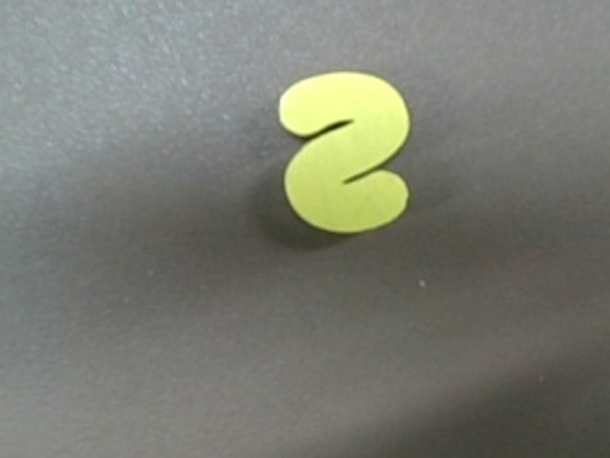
camera depth of pixel (194, 185)	137 millimeters
camera depth of pixel (554, 107)	137 millimeters
camera depth of pixel (309, 237)	138 millimeters
camera depth of pixel (100, 250)	137 millimeters
